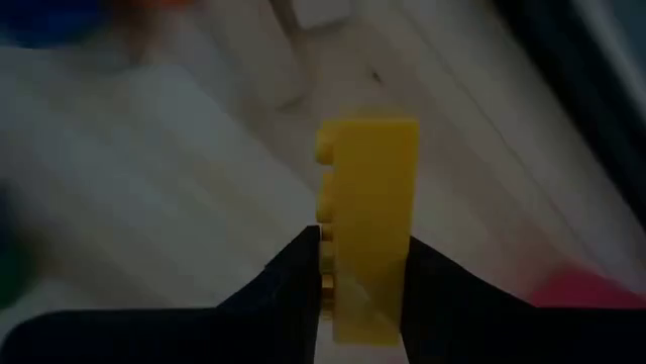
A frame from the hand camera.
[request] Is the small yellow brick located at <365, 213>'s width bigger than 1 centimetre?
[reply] Yes
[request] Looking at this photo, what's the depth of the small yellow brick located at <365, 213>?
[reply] 84 millimetres
